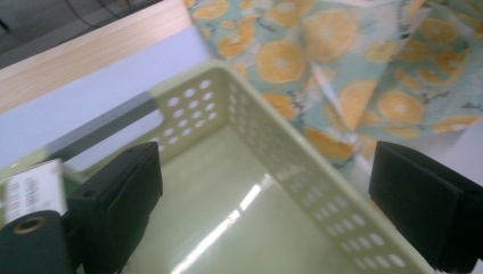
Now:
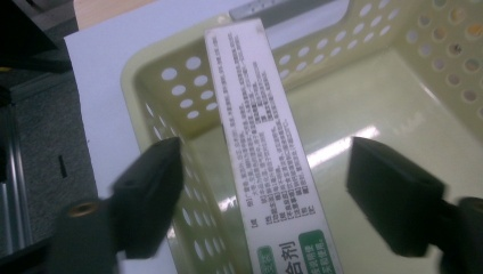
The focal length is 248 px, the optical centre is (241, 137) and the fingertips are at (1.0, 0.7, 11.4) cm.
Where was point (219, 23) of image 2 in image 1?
[34, 161]
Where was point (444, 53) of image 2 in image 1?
[250, 132]
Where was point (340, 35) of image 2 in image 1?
[168, 131]
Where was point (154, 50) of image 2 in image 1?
out of view
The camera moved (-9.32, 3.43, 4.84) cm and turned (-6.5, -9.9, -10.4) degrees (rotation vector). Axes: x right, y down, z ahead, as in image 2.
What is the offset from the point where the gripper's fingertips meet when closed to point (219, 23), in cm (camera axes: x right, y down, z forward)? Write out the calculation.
In image 1: (34, 161)
Lens distortion: small
Corrected for the turn = (34, 161) rotated by (6.5, 9.9, 10.4) degrees = (99, 102)
Disparity in x = 99 - 219 = -120 px
Pixels from centre = 99 - 241 = -142 px
Depth = (focal length · move right - pixels from centre · move ahead) / disparity = (248 · (-9.32) - (-142) · 4.84) / (-120) = (-2311.36 - (-687.28)) / (-120) = -1624.08 / (-120) = 13.5 cm
Right of the camera = (x - centre x) · depth / focal length = (219 - 241) · 13.5 / 248 = -1.2 cm
Down from the camera = (y - centre y) · depth / focal length = (23 - 137) · 13.5 / 248 = -6.2 cm
From the fingertips = (right, down, depth) - fingertips = (-1.2, -6.2, 13.5) - (1.0, 0.7, 11.4) = (-2.2, -6.9, 2.1) cm
Between the fingers? no
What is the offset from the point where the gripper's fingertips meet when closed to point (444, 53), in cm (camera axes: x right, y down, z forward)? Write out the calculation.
In image 1: (250, 132)
Lens distortion: small
Corrected for the turn = (250, 132) rotated by (6.5, 9.9, 10.4) degrees = (297, 109)
Disparity in x = 297 - 444 = -147 px
Pixels from centre = 297 - 241 = 56 px
Depth = (focal length · move right - pixels from centre · move ahead) / disparity = (248 · (-9.32) - 56 · 4.84) / (-147) = (-2311.36 - 271.04) / (-147) = -2582.4 / (-147) = 17.6 cm
Right of the camera ≈ 14.6 cm
Down from the camera ≈ -6.0 cm
From the fingertips = (right, down, depth) - fingertips = (14.6, -6.0, 17.6) - (1.0, 0.7, 11.4) = (13.6, -6.7, 6.2) cm
Between the fingers? no
